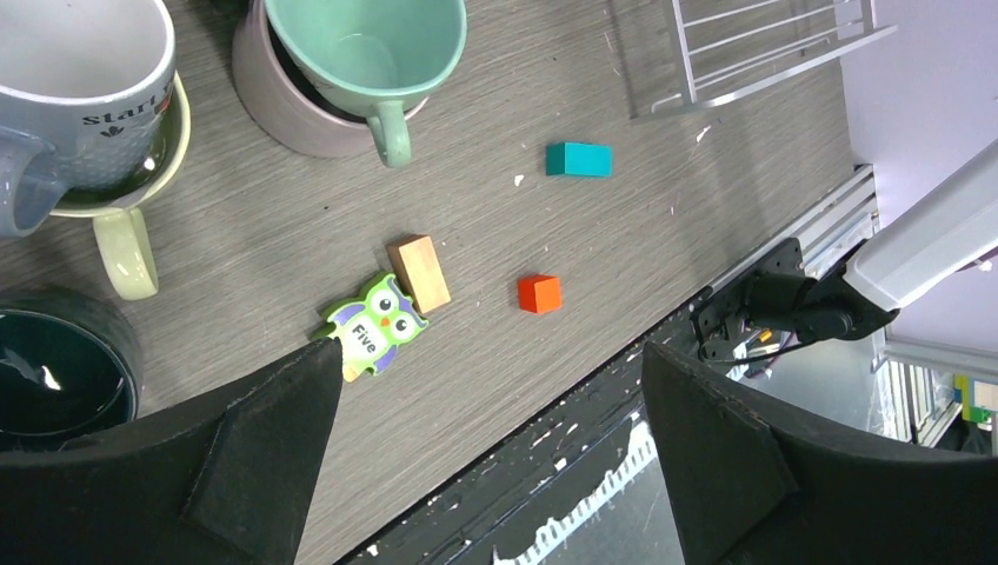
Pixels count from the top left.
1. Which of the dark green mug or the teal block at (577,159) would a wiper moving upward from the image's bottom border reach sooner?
the dark green mug
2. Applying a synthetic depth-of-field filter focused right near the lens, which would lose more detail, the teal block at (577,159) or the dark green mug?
the teal block
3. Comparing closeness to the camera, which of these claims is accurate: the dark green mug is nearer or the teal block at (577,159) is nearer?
the dark green mug is nearer
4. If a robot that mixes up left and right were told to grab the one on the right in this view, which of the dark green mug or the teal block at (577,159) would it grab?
the dark green mug
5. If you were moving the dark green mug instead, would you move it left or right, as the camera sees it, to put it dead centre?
right
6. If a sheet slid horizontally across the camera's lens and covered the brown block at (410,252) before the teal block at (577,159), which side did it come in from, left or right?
left
